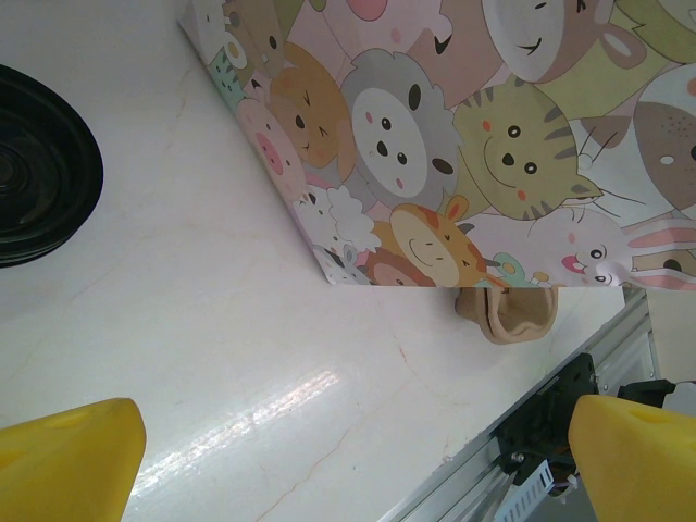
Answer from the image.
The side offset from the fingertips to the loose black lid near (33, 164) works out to 16 cm left.
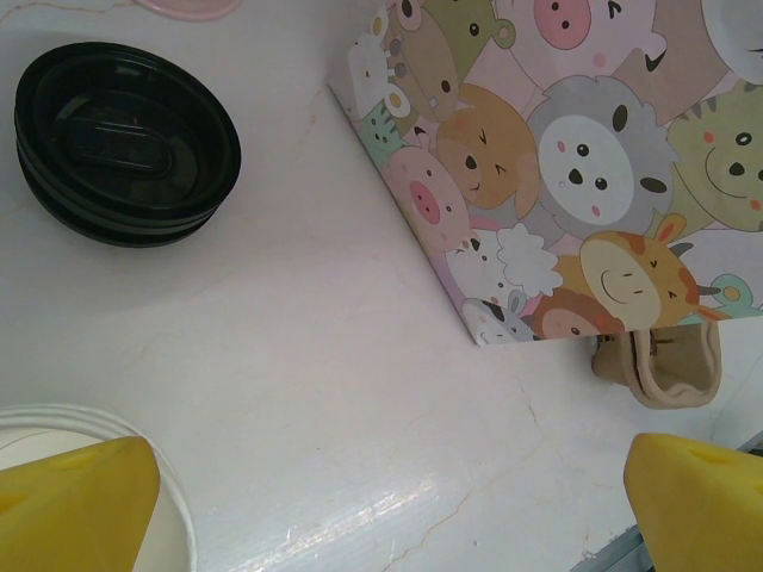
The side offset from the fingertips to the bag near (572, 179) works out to 8 cm right.
